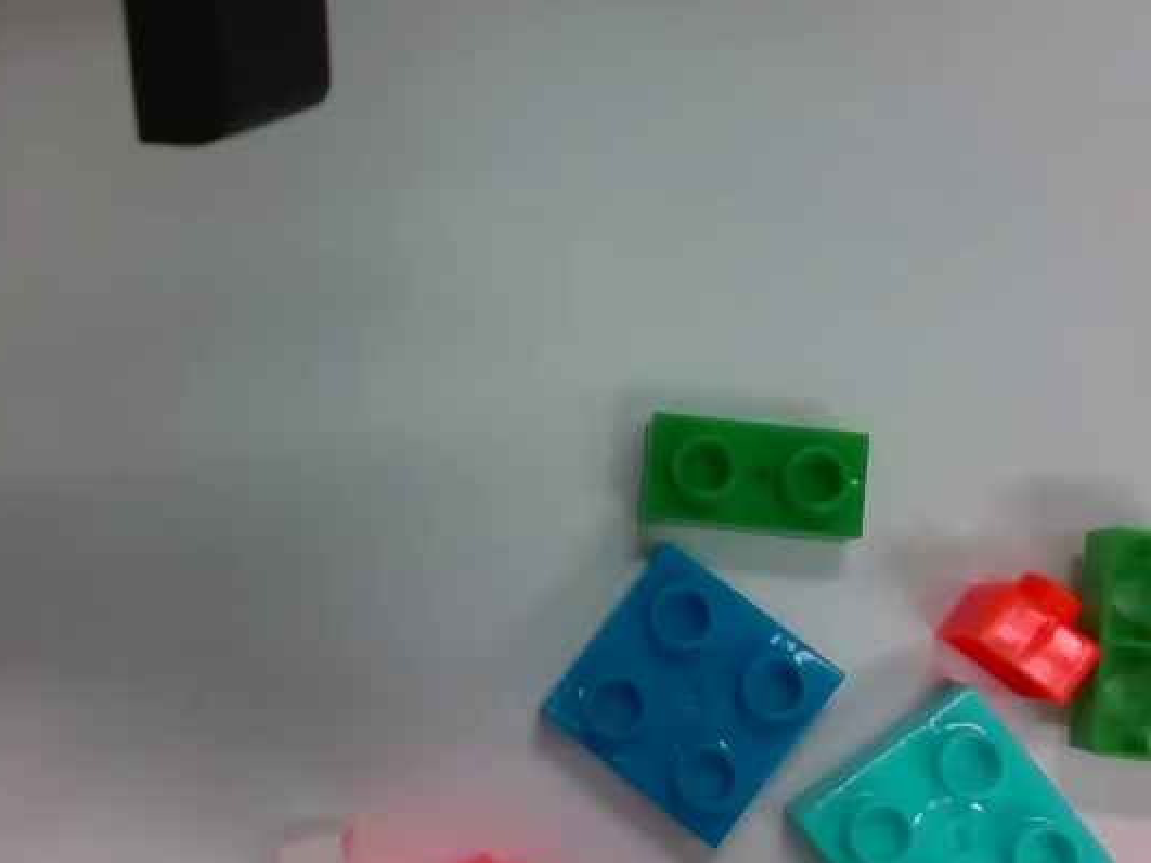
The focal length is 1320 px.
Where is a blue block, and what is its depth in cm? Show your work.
Pixel: (690, 692)
Edge pixels: (602, 628), (779, 760)
Size in pixels = √((779 − 602)² + (760 − 628)²) = 221 px
True size ≈ 3.0 cm
Depth = focal length × true size / size in pixels = 1320 × 3.0 / 221 = 17.9 cm
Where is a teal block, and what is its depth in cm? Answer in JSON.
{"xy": [941, 822], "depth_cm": 18.3}
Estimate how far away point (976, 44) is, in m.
0.20
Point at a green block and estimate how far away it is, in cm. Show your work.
Pixel: (787, 480)
Edge pixels: (643, 466), (863, 486)
Size in pixels = √((863 − 643)² + (486 − 466)²) = 221 px
True size ≈ 3.1 cm
Depth = focal length × true size / size in pixels = 1320 × 3.1 / 221 = 18.5 cm
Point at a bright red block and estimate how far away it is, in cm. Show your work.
Pixel: (1013, 627)
Edge pixels: (997, 674), (1060, 586)
Size in pixels = √((1060 − 997)² + (674 − 586)²) = 108 px
True size ≈ 1.5 cm
Depth = focal length × true size / size in pixels = 1320 × 1.5 / 108 = 18.3 cm
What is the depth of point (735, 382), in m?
0.20
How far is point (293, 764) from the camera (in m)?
0.20
